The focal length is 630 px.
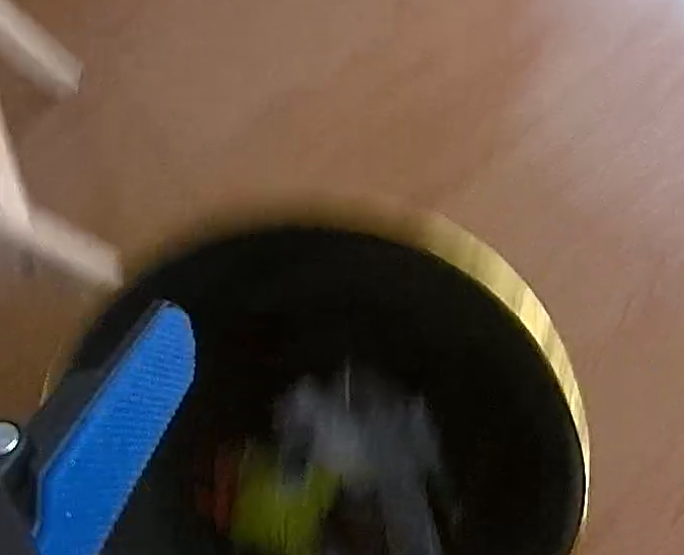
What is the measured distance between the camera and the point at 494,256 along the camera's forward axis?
0.304 metres

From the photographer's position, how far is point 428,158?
2.026 ft

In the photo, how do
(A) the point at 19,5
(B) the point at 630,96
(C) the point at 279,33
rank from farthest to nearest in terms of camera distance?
(A) the point at 19,5, (C) the point at 279,33, (B) the point at 630,96

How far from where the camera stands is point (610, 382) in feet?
1.658

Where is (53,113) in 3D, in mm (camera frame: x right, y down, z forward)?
(-371, -183, 707)

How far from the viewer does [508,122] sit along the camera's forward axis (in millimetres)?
623

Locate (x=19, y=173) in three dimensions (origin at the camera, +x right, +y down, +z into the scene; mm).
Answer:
(-393, -102, 674)

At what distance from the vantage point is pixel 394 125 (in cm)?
64.0

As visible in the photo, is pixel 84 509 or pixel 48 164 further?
pixel 48 164

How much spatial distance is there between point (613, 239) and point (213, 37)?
527mm

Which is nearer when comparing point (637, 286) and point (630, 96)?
point (637, 286)

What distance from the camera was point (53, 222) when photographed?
2.104 ft

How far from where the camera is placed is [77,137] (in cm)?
68.7

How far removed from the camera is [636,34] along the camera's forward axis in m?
0.647

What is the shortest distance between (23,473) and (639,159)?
0.634m

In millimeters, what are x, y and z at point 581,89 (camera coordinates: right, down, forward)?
(263, -203, 626)

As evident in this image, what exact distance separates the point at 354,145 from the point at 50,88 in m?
0.420

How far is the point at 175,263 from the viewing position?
0.323 meters

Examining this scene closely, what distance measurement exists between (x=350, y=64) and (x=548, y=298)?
1.138 ft

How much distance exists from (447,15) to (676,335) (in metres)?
0.457

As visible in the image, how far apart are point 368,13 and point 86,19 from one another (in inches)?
16.07

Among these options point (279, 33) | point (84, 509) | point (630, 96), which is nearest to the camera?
point (84, 509)

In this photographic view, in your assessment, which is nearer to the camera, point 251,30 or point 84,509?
point 84,509
